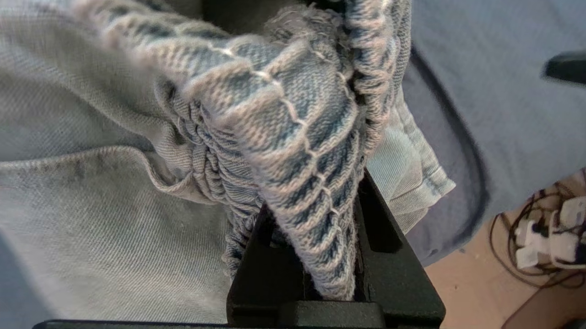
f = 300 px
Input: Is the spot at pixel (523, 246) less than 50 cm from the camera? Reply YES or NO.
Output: NO.
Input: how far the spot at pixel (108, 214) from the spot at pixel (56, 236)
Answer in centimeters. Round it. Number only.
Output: 3
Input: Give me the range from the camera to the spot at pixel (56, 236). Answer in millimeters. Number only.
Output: 149
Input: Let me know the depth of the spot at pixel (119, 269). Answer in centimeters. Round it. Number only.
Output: 15
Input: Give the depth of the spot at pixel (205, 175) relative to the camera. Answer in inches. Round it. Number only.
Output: 5
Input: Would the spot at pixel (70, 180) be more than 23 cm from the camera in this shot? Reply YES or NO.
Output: NO.
